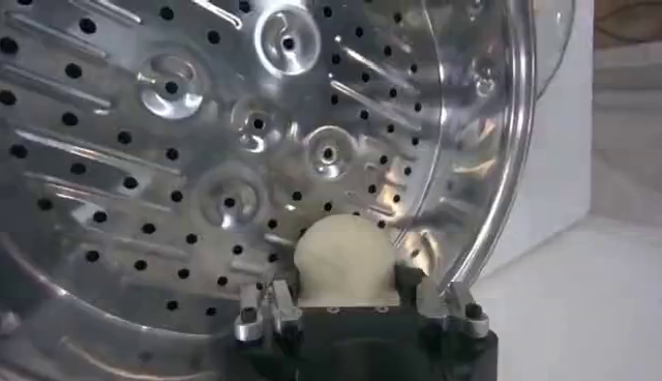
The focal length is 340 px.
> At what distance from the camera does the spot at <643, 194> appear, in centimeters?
Approximately 64.1 cm.
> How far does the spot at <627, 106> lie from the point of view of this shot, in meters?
Approximately 1.026 m.
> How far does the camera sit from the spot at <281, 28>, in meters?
Approximately 0.198 m.
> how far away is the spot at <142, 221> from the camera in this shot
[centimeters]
Approximately 19.1 cm.
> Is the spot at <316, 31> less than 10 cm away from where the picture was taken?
No.
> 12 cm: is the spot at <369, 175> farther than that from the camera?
Yes.
